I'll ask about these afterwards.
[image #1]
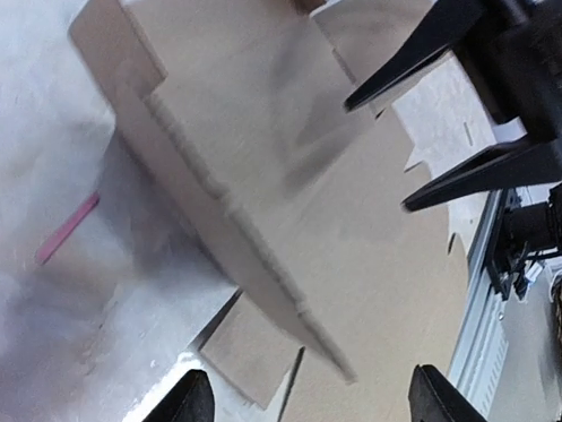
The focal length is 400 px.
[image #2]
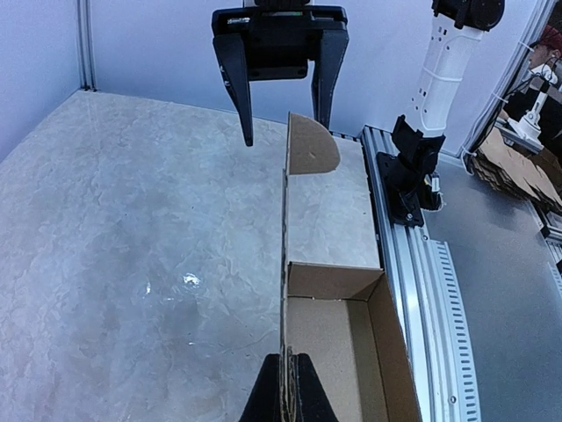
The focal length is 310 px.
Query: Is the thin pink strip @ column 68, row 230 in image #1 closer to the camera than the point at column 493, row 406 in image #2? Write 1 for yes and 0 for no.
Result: 1
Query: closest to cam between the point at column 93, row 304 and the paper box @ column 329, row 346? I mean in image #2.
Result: The paper box @ column 329, row 346.
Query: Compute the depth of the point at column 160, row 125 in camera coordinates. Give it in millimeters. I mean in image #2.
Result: 572 millimetres.
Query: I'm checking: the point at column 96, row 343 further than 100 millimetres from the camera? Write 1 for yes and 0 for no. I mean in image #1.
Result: 1
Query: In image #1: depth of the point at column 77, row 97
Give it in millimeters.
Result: 148 millimetres.
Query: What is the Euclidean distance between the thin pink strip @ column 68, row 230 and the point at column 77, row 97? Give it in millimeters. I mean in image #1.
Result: 55 millimetres.
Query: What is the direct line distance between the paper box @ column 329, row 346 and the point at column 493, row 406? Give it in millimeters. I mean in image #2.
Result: 300 millimetres.
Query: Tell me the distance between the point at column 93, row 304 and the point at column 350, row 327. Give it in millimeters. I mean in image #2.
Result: 295 millimetres.
